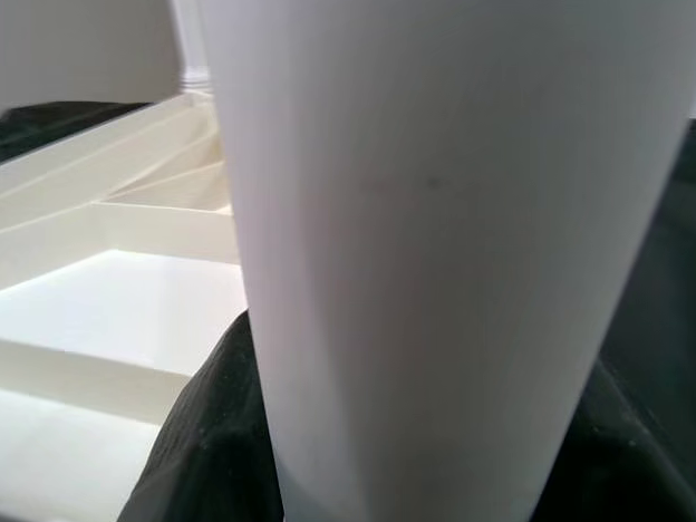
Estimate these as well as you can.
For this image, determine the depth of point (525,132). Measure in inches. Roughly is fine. Its depth is about 2 inches.
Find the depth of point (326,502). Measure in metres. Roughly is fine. It's roughly 0.06 metres from the lens.
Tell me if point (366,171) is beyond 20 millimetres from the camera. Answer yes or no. yes
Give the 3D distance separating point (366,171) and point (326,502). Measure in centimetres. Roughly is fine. Around 4 centimetres, point to point.
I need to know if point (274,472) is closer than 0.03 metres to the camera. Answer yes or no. no
